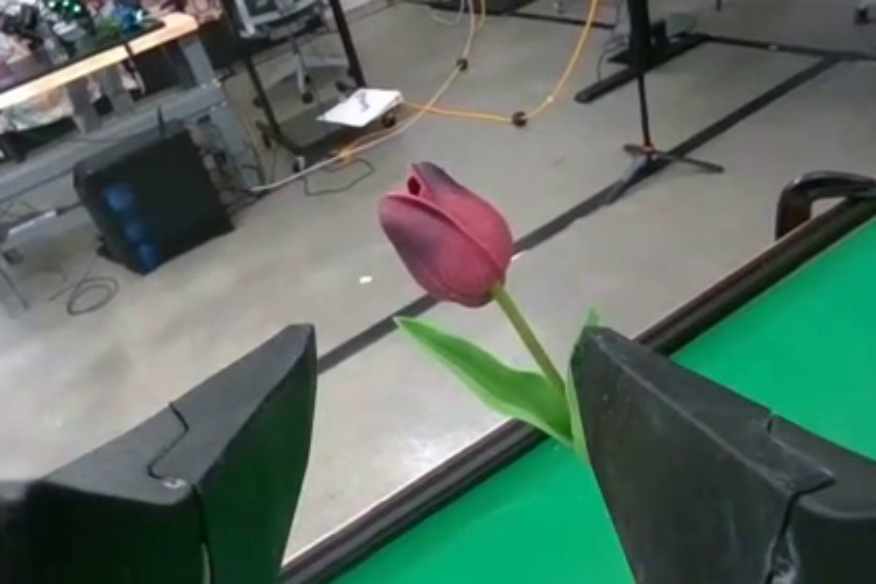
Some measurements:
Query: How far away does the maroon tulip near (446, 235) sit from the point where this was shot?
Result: 7.9 inches.
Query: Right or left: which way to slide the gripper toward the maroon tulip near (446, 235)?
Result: Right.
